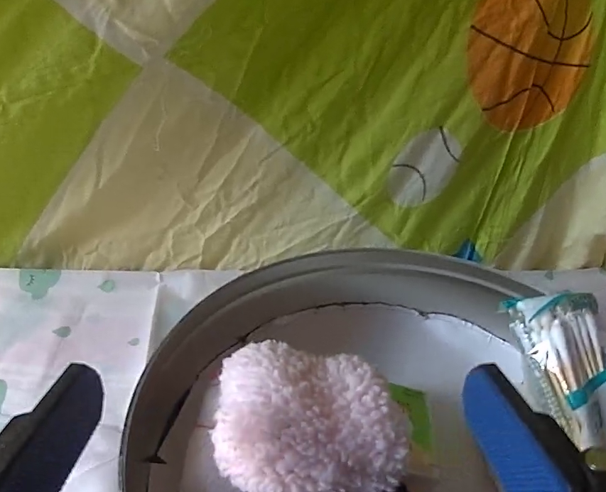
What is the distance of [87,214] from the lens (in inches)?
12.45

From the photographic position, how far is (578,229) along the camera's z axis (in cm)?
39.3

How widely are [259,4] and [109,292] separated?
0.237 meters

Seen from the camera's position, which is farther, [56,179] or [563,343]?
[56,179]

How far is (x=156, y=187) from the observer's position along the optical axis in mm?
317

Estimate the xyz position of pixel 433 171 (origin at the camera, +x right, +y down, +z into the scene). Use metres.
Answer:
(0.107, -0.061, 0.341)

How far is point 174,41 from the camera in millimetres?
249

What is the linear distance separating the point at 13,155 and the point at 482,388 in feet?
1.048

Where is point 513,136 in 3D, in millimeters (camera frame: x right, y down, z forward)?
(183, -94, 336)

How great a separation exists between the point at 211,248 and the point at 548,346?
10.46 inches

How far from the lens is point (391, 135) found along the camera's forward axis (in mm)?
324

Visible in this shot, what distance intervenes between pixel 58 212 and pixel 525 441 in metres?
0.342

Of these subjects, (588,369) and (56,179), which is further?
(56,179)

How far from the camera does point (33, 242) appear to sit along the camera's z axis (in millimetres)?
317

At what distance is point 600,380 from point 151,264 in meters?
0.333

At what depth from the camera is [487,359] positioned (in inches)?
10.83

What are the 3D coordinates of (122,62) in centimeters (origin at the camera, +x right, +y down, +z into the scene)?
(-11.6, -11.9, 24.7)

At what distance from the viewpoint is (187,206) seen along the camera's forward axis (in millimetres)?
333

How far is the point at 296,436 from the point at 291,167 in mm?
239

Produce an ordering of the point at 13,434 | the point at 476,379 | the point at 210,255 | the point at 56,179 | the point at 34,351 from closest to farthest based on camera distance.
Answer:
the point at 13,434
the point at 476,379
the point at 34,351
the point at 56,179
the point at 210,255

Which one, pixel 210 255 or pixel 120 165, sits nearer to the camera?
pixel 120 165

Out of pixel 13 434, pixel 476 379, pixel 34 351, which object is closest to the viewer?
pixel 13 434

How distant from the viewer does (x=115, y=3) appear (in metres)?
0.221
